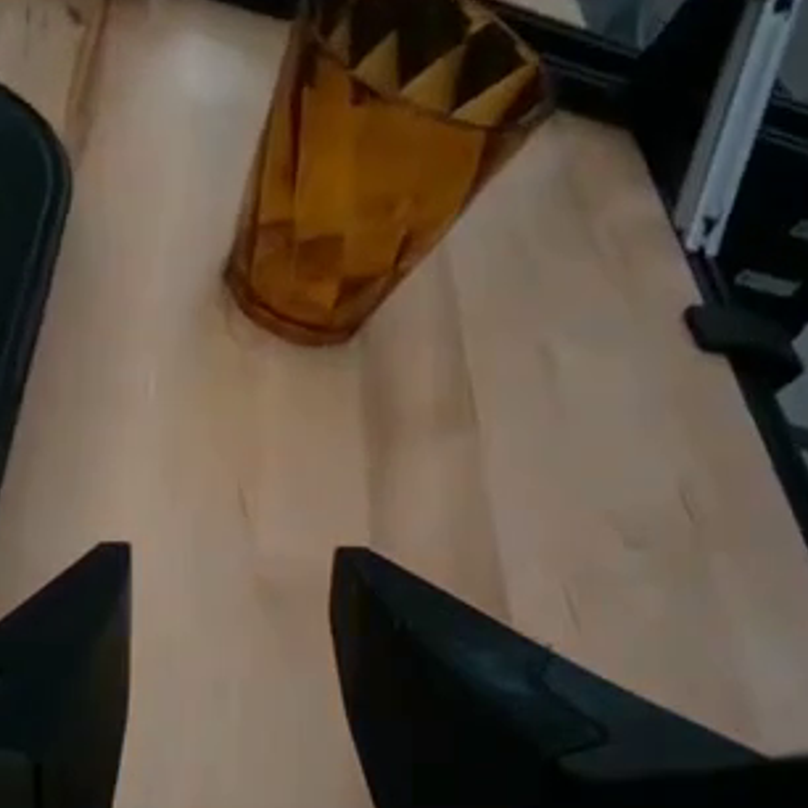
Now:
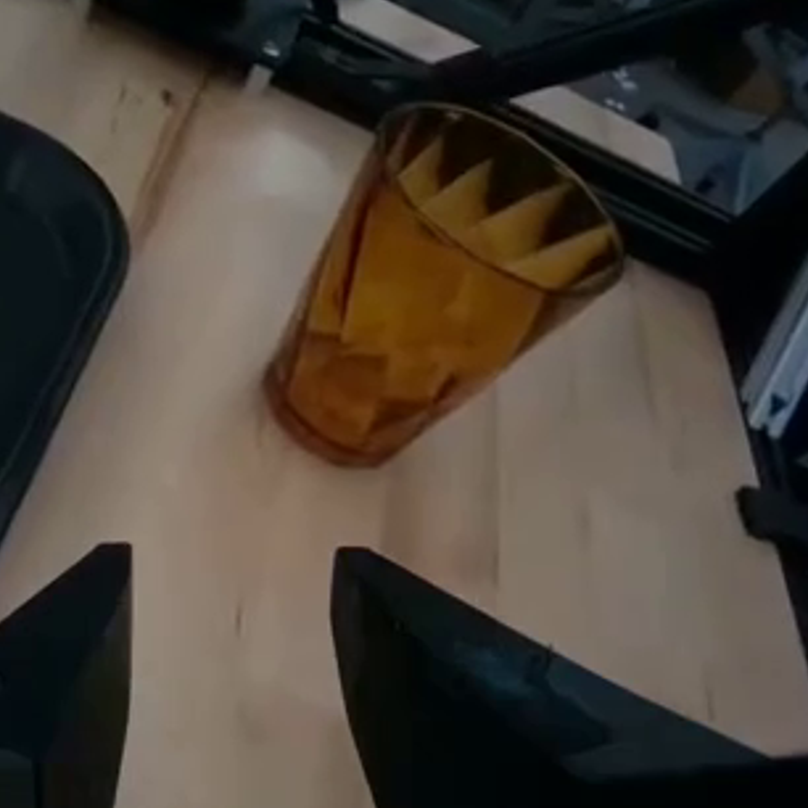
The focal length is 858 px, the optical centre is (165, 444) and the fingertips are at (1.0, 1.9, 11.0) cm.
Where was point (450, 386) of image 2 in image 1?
[405, 247]
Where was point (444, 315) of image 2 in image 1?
[391, 176]
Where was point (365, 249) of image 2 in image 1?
[305, 126]
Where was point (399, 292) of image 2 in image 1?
[344, 162]
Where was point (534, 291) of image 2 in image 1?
[476, 132]
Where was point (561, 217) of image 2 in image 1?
[473, 73]
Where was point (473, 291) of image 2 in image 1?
[416, 147]
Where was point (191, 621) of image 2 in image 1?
[197, 515]
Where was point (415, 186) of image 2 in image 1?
[343, 53]
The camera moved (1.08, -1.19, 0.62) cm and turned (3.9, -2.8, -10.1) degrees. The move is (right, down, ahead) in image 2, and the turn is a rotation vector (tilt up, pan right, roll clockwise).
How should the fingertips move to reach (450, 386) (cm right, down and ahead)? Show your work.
In image 1: (405, 247)
Lens distortion: small
With the camera's turn undone = (405, 247) rotated by (-3.9, 2.8, 10.1) degrees = (474, 353)
Shift in y = 353 - 386 = -33 px
Pixels from centre = 353 - 444 = -91 px
Depth = (focal length * move down - pixels from centre * move ahead) / shift = (858 * (-1.19) - (-91) * 0.62) / (-33) = (-1021.02 - (-56.42)) / (-33) = -964.6 / (-33) = 29.2 cm
Right of the camera = (x - centre x) * depth / focal length = (450 - 165) * 29.2 / 858 = 9.7 cm
Down from the camera = (y - centre y) * depth / focal length = (386 - 444) * 29.2 / 858 = -2.0 cm
From the fingertips = (right, down, depth) - fingertips = (9.7, -2.0, 29.2) - (1.0, 1.9, 11.0) = (8.7, -3.9, 18.2) cm
Is that point where the fingertips would close? no
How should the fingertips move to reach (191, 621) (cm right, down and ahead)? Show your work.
In image 1: (197, 515)
Lens distortion: small
With the camera's turn undone = (197, 515) rotated by (-3.9, 2.8, 10.1) degrees = (221, 582)
Shift in y = 582 - 621 = -39 px
Pixels from centre = 582 - 444 = 138 px
Depth = (focal length * move down - pixels from centre * move ahead) / shift = (858 * (-1.19) - 138 * 0.62) / (-39) = (-1021.02 - 85.56) / (-39) = -1106.58 / (-39) = 28.4 cm
Right of the camera = (x - centre x) * depth / focal length = (191 - 165) * 28.4 / 858 = 0.9 cm
Down from the camera = (y - centre y) * depth / focal length = (621 - 444) * 28.4 / 858 = 5.9 cm
From the fingertips = (right, down, depth) - fingertips = (0.9, 5.9, 28.4) - (1.0, 1.9, 11.0) = (-0.1, 4.0, 17.4) cm
Is that point where the fingertips would close? no
